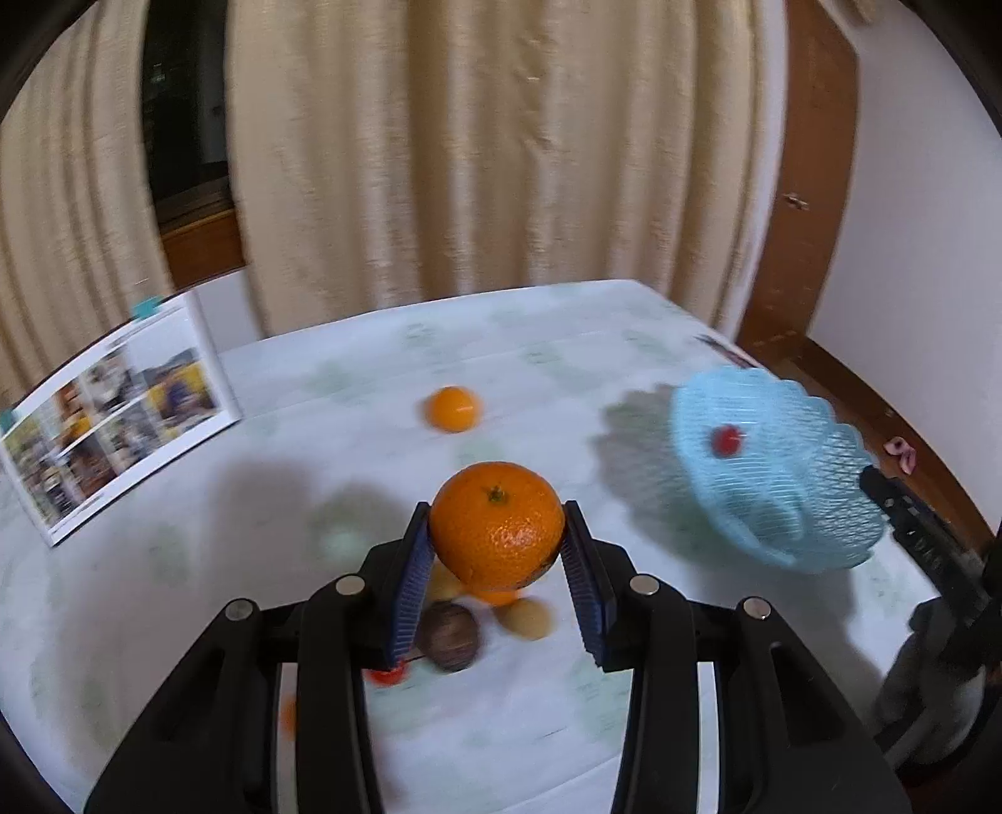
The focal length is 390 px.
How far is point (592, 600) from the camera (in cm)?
7.3
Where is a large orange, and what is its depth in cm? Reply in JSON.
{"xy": [495, 521], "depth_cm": 9.8}
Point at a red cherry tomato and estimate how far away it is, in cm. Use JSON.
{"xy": [381, 677], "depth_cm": 16.0}
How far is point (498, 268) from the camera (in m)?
0.732
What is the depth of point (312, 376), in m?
0.378
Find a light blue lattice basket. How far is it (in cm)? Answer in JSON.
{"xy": [788, 501], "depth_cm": 25.1}
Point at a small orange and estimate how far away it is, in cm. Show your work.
Pixel: (454, 408)
Opposite edges: (425, 409), (481, 409)
Size in the image = 481 - 425 = 56 px
Physical size ≈ 4.6 cm
Distance = focal length * physical size / size in the image = 390 * 4.6 / 56 = 32.0 cm
